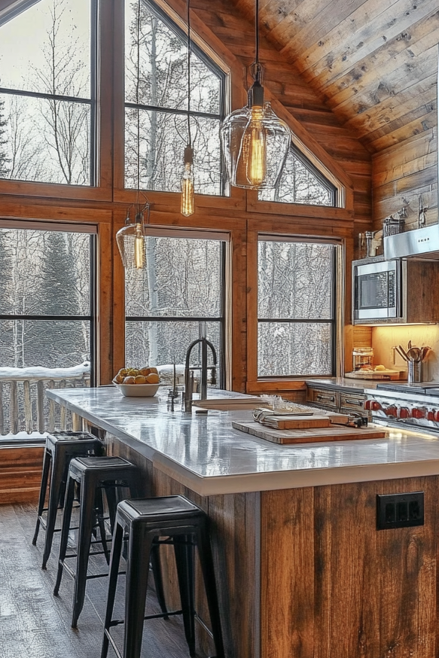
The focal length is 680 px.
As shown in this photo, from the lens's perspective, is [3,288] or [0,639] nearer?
[0,639]

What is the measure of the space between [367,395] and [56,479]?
8.64 ft

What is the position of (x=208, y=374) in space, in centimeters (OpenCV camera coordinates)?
(-9, 40, 592)

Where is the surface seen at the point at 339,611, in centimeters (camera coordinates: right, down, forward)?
(36, 84, 200)

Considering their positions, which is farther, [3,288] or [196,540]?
[3,288]

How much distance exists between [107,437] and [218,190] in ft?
8.47

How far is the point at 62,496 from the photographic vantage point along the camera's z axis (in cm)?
430

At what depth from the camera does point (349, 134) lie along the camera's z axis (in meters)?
6.38

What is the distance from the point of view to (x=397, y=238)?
528cm

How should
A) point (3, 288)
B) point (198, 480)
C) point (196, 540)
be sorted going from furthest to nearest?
point (3, 288) > point (196, 540) > point (198, 480)

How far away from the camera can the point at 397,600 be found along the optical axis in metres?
2.08

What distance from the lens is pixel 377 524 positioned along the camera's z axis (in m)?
2.06

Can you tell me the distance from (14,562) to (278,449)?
2.25m

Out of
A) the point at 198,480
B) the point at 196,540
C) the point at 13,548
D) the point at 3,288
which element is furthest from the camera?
the point at 3,288

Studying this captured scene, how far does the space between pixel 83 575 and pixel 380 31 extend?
14.6ft

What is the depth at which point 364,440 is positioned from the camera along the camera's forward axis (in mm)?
2434

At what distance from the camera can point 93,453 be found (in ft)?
12.7

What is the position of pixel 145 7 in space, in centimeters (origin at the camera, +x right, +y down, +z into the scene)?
(-62, -272, 584)

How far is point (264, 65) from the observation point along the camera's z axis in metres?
6.05

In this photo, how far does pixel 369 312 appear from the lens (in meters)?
5.89

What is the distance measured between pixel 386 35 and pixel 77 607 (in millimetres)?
4551

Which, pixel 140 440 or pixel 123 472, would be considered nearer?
pixel 140 440

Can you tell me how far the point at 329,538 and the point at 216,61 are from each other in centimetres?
502
